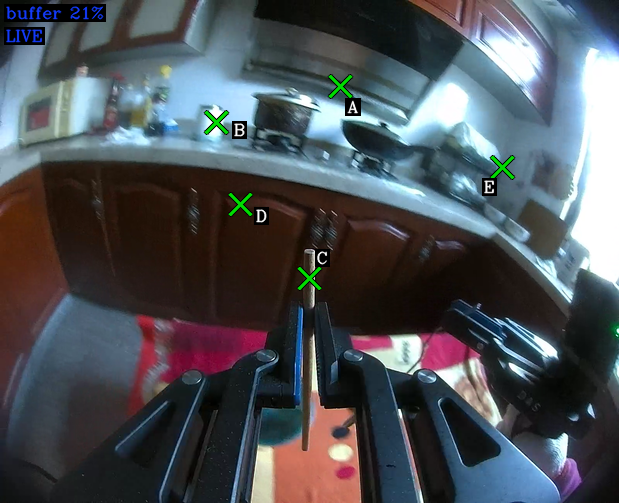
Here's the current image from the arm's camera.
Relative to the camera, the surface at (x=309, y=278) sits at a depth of 4 inches.
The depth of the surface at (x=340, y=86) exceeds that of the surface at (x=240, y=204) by 10 inches.
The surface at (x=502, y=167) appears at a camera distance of 41 inches.
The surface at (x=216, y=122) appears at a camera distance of 27 inches.
